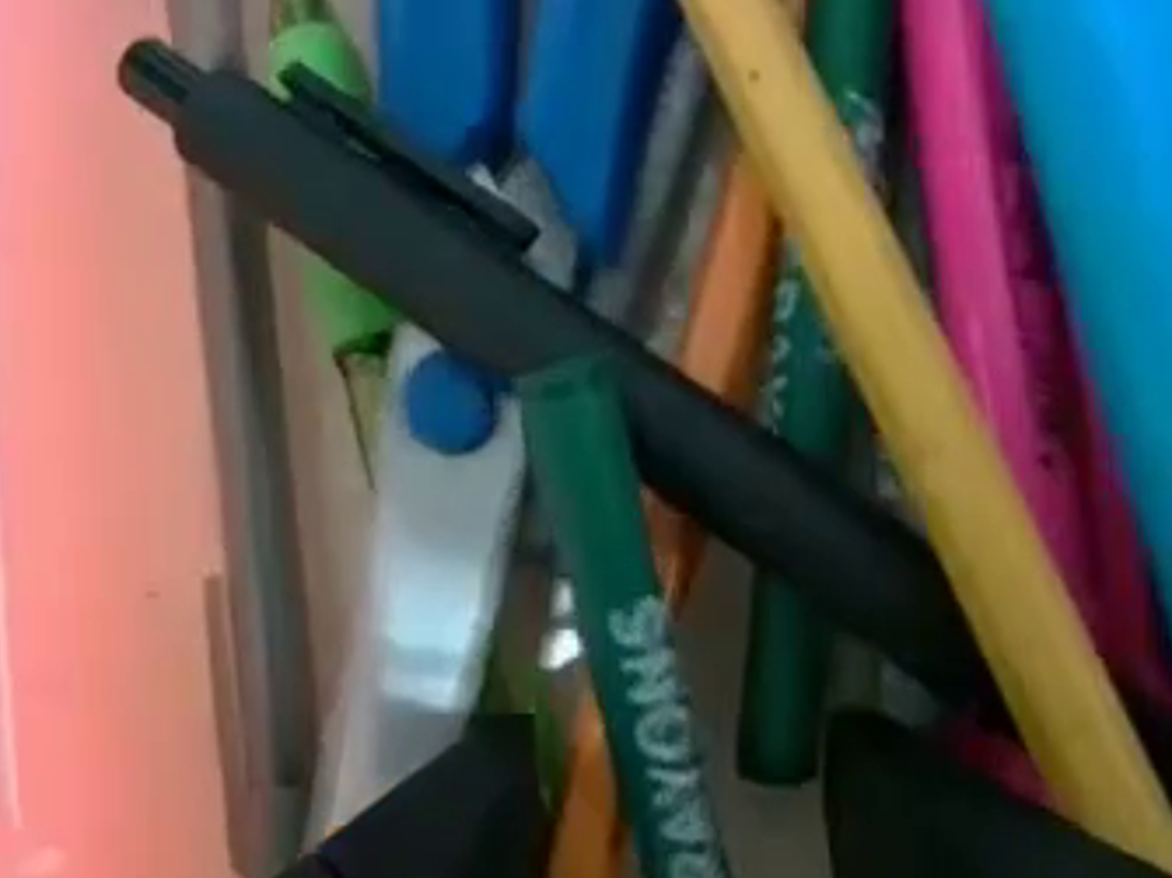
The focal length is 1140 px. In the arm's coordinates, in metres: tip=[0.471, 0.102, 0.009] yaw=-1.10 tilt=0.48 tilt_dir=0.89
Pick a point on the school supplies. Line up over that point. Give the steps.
School supplies: at (984, 459)
Spot straight below the gripper: (690, 769)
Error right in the picture ≈ 0.025 m
Error up in the picture ≈ 0.025 m
Picture right, in the arm's axes = (cos(yaw), sin(yaw)) = (cos(-1.10), sin(-1.10)) = (0.454, -0.891)
Picture up, in the arm's axes = (-sin(yaw), cos(yaw)) = (0.891, 0.454)
Move = error right × picture right + error up × picture up = 0.025 × (0.454, -0.891) + 0.025 × (0.891, 0.454) = (0.034, -0.011) m
New position = tip + move = (0.471, 0.102) + (0.034, -0.011) = (0.505, 0.091) m
Length of the move = √(0.034² + (-0.011)²) = 0.036 m
Lined up to begin with (within 0.02 m)? 0.036 ≥ 0.02, so no
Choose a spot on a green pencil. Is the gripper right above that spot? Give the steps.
Green pencil: at (641, 736)
Spot straight below the gripper: (690, 769)
Error right in the picture ≈ -0.001 m
Error up in the picture ≈ 0.004 m
Picture right, in the arm's axes = (cos(yaw), sin(yaw)) = (cos(-1.10), sin(-1.10)) = (0.454, -0.891)
Picture up, in the arm's axes = (-sin(yaw), cos(yaw)) = (0.891, 0.454)
Move = error right × picture right + error up × picture up = -0.001 × (0.454, -0.891) + 0.004 × (0.891, 0.454) = (0.003, 0.003) m
New position = tip + move = (0.471, 0.102) + (0.003, 0.003) = (0.474, 0.105) m
Length of the move = √(0.003² + 0.003²) = 0.004 m
Lined up (within 0.02 m)? 0.004 < 0.02, so yes
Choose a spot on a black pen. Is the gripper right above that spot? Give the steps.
Black pen: at (505, 316)
Spot straight below the gripper: (690, 769)
Error right in the picture ≈ -0.012 m
Error up in the picture ≈ 0.040 m
Picture right, in the arm's axes = (cos(yaw), sin(yaw)) = (cos(-1.10), sin(-1.10)) = (0.454, -0.891)
Picture up, in the arm's axes = (-sin(yaw), cos(yaw)) = (0.891, 0.454)
Move = error right × picture right + error up × picture up = -0.012 × (0.454, -0.891) + 0.040 × (0.891, 0.454) = (0.030, 0.029) m
New position = tip + move = (0.471, 0.102) + (0.030, 0.029) = (0.501, 0.131) m
Length of the move = √(0.030² + 0.029²) = 0.042 m
Lined up (within 0.02 m)? 0.042 ≥ 0.02, so no
